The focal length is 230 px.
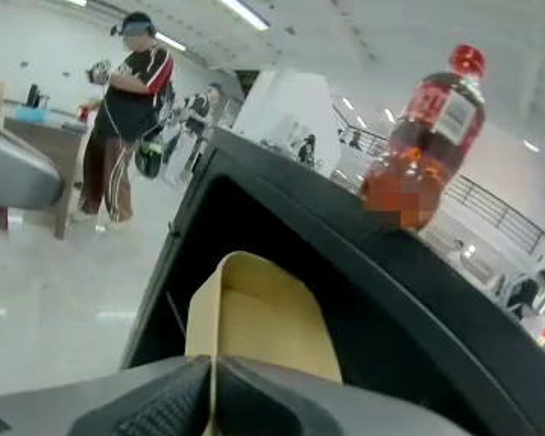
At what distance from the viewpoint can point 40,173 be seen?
0.070 metres

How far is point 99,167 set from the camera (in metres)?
1.540

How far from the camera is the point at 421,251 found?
0.320 feet

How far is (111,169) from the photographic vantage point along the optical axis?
4.990ft

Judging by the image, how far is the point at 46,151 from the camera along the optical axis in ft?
3.340

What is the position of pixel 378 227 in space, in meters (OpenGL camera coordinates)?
(0.051, -0.004, -0.111)

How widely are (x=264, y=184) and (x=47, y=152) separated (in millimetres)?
1721

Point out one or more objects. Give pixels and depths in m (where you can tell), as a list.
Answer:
- person (125,114): 1.345 m
- fridge (406,312): 0.098 m
- tan paper container (269,312)

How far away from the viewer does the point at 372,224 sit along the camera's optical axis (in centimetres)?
11.3

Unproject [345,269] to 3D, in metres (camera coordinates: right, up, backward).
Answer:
(0.039, -0.026, -0.120)

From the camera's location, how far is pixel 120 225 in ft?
5.909

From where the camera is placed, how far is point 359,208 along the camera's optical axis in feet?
0.387
